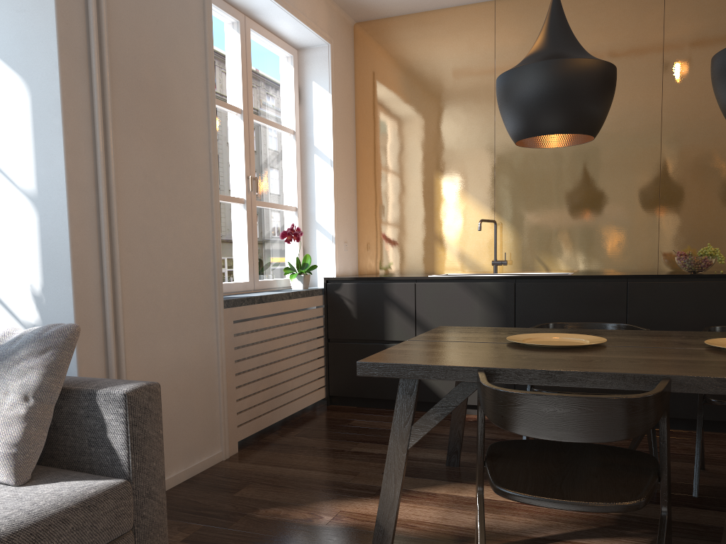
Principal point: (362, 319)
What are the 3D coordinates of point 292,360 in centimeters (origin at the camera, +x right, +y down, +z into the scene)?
(-44, 25, 388)

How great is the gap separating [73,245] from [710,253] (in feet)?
10.9

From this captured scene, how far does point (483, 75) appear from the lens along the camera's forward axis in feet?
14.6

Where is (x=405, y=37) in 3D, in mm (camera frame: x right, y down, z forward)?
(310, -2071, 4613)

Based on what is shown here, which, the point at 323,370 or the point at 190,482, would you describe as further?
the point at 323,370

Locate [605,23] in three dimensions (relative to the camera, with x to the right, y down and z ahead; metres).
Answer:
(1.60, -1.95, 4.13)

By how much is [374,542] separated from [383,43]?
3842 mm

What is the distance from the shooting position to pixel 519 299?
381cm

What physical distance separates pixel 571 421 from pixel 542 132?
1.09m

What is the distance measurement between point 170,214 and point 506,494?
1911 millimetres

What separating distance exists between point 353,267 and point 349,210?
0.44 metres

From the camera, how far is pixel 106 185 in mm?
2418

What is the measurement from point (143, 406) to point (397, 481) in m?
0.81

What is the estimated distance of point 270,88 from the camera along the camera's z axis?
169 ft

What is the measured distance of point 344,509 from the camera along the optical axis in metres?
2.52

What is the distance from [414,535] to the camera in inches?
89.7

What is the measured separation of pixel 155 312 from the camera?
269 centimetres

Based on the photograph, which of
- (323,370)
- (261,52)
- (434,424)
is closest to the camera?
(434,424)

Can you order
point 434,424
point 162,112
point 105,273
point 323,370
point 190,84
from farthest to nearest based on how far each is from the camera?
point 323,370 > point 190,84 > point 162,112 > point 105,273 > point 434,424

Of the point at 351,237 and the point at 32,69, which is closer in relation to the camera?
the point at 32,69

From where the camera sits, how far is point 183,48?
285cm

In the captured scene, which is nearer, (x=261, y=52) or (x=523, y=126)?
(x=523, y=126)

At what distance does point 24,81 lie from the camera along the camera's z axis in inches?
89.1
